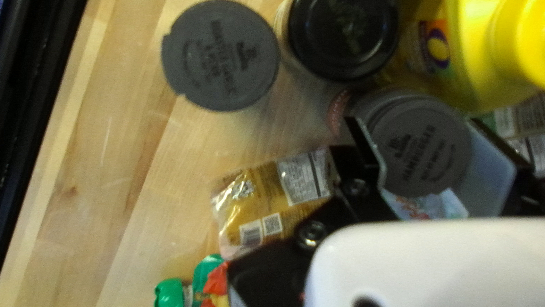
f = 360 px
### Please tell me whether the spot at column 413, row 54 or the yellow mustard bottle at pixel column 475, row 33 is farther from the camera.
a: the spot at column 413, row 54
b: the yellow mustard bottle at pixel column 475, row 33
a: the spot at column 413, row 54

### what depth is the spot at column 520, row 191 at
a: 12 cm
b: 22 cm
a: 12 cm

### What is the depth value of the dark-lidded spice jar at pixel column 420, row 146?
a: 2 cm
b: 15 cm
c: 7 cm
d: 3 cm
b: 15 cm

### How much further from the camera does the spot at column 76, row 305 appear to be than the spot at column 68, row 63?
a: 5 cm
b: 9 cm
a: 5 cm

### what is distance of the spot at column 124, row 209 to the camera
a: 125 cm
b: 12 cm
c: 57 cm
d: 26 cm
d: 26 cm

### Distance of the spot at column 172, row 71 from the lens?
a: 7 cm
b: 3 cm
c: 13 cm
c: 13 cm

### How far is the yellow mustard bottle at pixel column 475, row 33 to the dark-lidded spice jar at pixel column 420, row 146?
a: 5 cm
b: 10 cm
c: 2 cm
a: 5 cm

